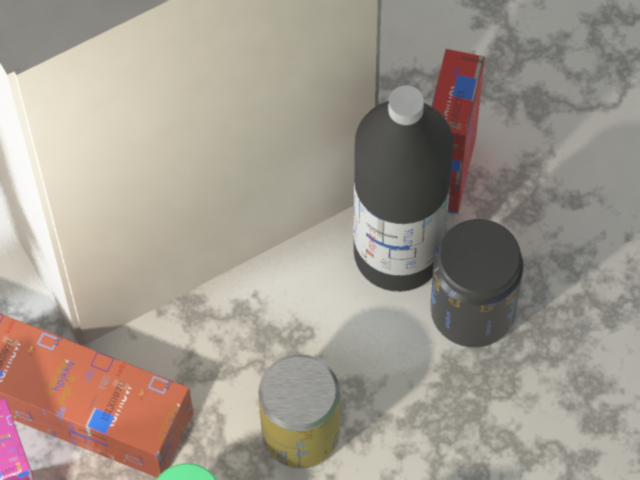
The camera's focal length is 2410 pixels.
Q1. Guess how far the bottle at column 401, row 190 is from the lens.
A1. approx. 7.0 feet

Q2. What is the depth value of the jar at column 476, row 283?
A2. approx. 7.2 feet

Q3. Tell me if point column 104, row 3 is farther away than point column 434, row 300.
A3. no

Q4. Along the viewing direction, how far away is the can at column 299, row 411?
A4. approx. 7.1 feet

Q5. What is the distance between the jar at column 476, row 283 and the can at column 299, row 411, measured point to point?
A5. approx. 0.7 feet

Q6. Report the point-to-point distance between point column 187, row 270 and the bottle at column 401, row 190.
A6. approx. 0.9 feet

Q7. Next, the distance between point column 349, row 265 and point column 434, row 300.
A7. approx. 0.4 feet

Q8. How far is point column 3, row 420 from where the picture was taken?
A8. approx. 6.8 feet

